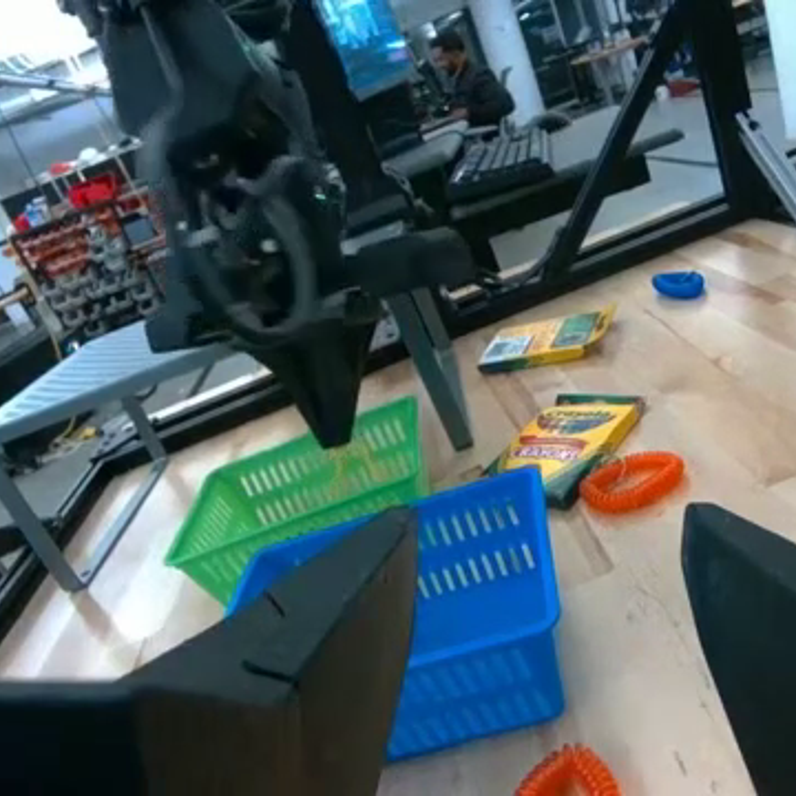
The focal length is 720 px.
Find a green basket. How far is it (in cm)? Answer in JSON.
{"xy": [295, 489], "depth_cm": 48.8}
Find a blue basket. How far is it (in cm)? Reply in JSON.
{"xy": [480, 688], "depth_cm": 26.6}
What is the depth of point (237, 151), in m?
0.327
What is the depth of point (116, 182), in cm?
421.6
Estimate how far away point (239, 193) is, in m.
0.327
